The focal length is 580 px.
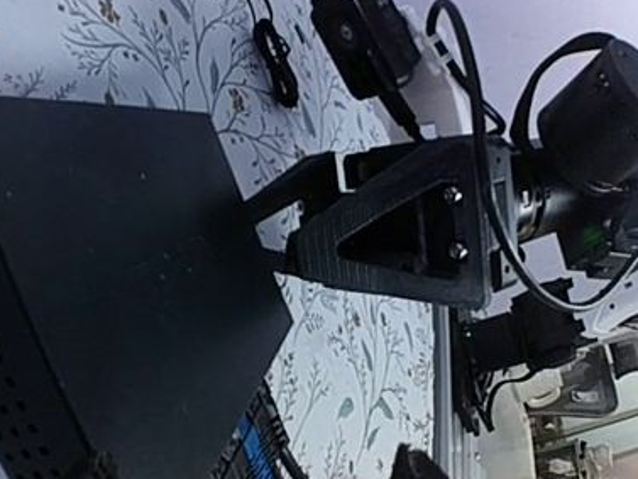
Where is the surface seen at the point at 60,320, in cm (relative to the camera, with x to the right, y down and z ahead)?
(-4.9, 1.6, 10.2)

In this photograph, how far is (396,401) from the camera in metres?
0.415

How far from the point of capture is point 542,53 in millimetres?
642

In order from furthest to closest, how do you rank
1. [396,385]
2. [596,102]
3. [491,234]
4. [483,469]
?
1. [483,469]
2. [396,385]
3. [596,102]
4. [491,234]

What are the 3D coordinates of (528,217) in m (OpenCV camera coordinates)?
(0.107, -0.010, 0.281)

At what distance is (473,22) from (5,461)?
0.657m

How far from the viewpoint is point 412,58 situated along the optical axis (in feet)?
0.798

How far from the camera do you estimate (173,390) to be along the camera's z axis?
5.29 inches

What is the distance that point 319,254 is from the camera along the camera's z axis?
194 millimetres

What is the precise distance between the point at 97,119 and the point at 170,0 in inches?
6.96

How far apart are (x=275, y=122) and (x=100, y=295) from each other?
0.264 m

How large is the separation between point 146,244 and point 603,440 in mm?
3961

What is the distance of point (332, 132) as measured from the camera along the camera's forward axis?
47.2cm

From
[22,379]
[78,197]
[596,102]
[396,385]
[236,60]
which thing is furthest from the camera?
[396,385]

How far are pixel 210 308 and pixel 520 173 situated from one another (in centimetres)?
17.8

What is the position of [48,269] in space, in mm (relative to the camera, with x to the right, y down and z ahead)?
(-53, 7, 104)

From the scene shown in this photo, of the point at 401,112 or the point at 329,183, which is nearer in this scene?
the point at 401,112

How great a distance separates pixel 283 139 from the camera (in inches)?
14.55

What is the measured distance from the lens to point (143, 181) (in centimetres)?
16.1

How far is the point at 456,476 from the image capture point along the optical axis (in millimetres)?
502

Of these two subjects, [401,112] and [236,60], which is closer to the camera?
[401,112]

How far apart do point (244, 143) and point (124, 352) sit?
21.6 cm

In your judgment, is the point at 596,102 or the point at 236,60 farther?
the point at 236,60
